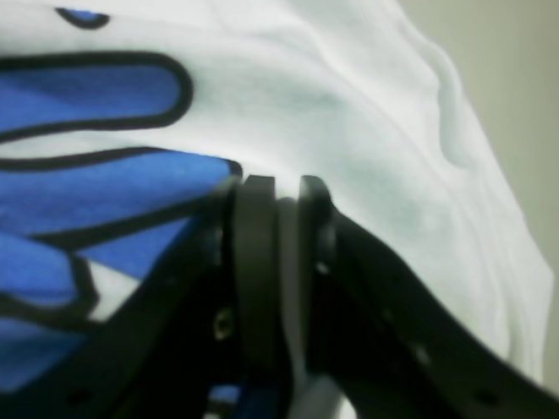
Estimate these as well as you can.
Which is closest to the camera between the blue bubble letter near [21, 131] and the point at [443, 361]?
the point at [443, 361]
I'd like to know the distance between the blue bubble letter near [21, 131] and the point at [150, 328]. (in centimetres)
around 6.5 centimetres
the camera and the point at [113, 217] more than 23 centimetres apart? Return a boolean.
false
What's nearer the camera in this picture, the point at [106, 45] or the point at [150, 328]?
the point at [150, 328]
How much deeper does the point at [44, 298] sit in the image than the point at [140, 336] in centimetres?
around 3.2 centimetres
